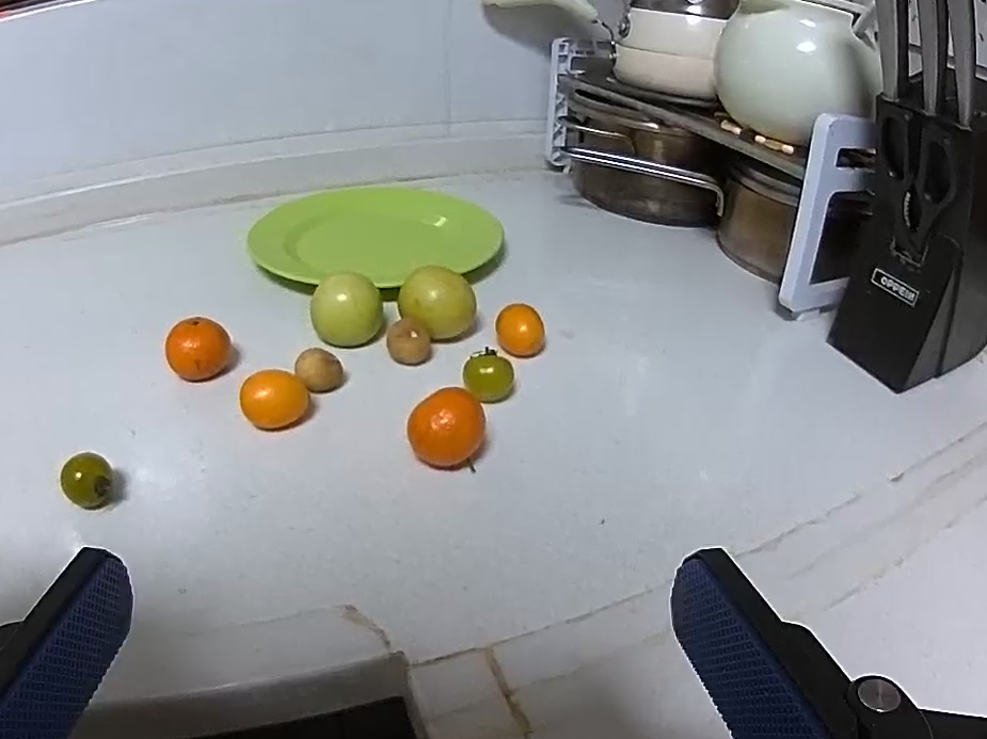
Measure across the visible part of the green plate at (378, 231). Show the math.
Real size ≈ 22.2 cm
Opposite edges: (248, 237), (503, 237)
Size in pixels = 503 − 248 = 255 px
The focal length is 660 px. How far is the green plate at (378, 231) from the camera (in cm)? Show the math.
Depth = focal length × real size / size in pixels = 660 × 22.2 / 255 = 57.5 cm
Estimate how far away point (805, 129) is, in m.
0.424
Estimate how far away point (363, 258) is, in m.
0.548
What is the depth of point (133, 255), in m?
0.579
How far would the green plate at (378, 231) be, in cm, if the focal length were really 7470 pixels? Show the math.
Depth = focal length × real size / size in pixels = 7470 × 22.2 / 255 = 650.3 cm
